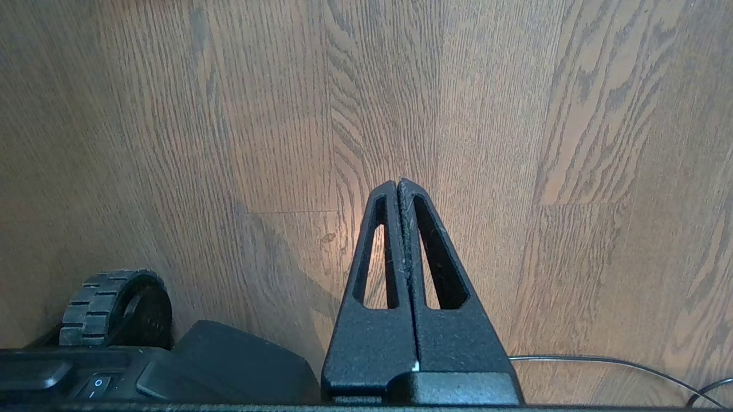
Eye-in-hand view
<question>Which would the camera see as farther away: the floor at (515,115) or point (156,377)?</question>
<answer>floor at (515,115)</answer>
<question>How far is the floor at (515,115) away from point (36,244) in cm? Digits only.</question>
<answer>64.7</answer>
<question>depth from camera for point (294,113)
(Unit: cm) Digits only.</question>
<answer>42.5</answer>
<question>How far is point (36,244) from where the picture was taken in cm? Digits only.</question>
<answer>50.2</answer>
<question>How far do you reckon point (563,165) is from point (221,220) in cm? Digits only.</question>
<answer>43.7</answer>
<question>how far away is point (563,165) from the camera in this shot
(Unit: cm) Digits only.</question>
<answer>44.1</answer>
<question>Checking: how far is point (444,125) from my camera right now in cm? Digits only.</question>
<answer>42.5</answer>
